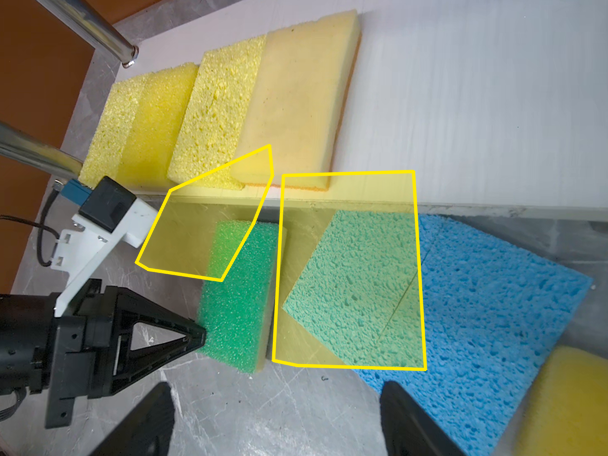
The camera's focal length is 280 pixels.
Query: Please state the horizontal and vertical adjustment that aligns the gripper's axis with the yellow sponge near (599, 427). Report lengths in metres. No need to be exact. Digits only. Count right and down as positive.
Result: +0.16, +0.05
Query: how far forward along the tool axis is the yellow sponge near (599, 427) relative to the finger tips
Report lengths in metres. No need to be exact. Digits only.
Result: 0.02
